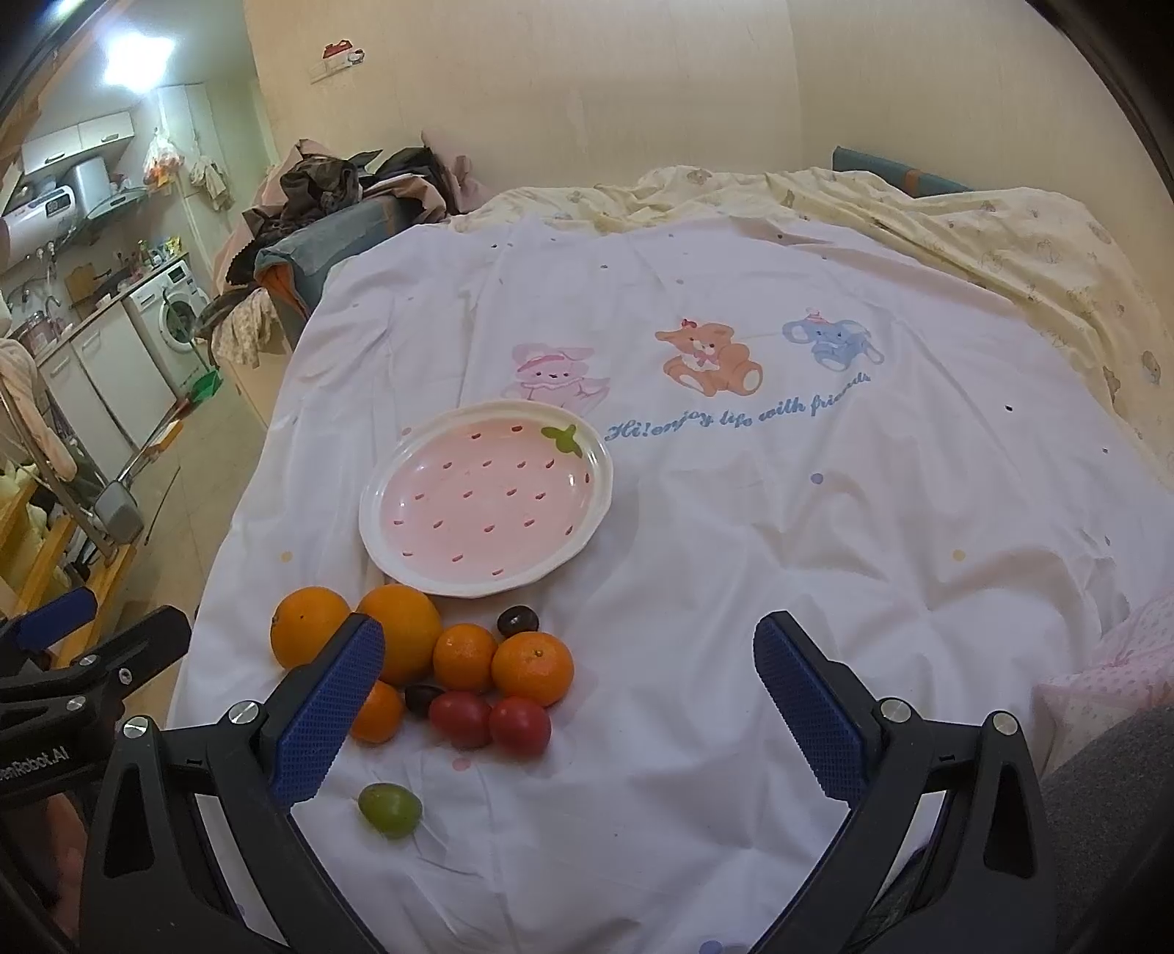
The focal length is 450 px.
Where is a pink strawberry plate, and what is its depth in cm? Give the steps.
Pixel: (491, 494)
Edge pixels: (360, 528), (612, 468)
Apparent span = √((612 − 360)² + (528 − 468)²) = 259 px
Actual span ≈ 19.6 cm
Depth = focal length × actual span ÷ apparent span = 450 × 19.6 ÷ 259 = 34.1 cm
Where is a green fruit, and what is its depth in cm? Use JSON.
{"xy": [389, 806], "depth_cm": 16.4}
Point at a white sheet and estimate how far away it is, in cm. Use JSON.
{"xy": [955, 525], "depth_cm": 24.4}
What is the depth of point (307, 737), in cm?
6.7
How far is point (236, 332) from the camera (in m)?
0.71
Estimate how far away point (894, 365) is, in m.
0.37
